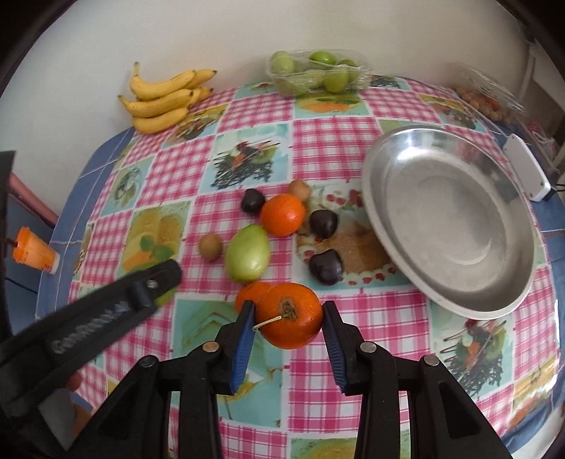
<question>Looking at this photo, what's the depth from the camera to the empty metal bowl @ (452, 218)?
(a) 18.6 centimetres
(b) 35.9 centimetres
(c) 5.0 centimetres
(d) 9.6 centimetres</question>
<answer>a</answer>
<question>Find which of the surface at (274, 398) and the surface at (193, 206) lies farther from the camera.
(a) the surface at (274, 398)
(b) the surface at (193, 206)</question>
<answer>b</answer>
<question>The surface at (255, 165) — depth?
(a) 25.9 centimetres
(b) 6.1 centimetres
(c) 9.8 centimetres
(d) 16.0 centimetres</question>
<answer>a</answer>
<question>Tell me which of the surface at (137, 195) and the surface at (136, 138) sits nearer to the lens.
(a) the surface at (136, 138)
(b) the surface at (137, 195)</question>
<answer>b</answer>
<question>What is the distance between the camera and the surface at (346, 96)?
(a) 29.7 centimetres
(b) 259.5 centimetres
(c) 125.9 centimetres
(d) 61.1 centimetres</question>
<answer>a</answer>
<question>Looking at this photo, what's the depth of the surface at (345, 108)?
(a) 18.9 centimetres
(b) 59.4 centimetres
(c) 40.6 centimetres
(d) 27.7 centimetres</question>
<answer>d</answer>
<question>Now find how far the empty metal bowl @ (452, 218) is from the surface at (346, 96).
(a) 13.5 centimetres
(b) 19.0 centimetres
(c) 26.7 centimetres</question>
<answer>c</answer>
